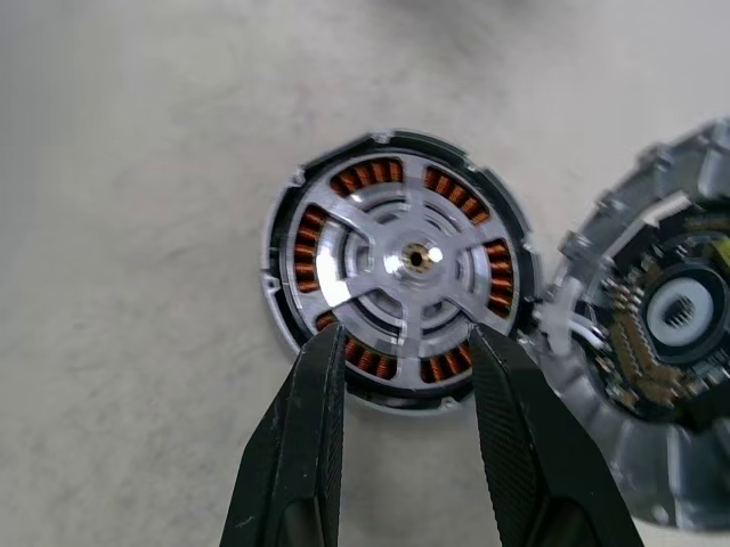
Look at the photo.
**The motor housing @ <276, 258> is how far from the camera?**
4.6 inches.

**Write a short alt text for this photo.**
Two dark gripper fingers point toward a round metal part with copper windings on a pale surface, with another round part at the right.

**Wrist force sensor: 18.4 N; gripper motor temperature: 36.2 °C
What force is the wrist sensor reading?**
The wrist force sensor reads 18.4 N.

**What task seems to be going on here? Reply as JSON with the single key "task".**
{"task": "handling the parts of a disassembled electric device"}

**I'd like the distance from the camera to the point @ <657, 341>.**
4.4 inches.

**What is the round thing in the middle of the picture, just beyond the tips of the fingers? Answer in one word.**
Motor

**Give an estimate of the distance between the point @ <657, 341> and the spoked rotor @ <403, 260>.**
2.6 inches.

**What is the depth value of pixel <655, 160>?**
4.3 inches.

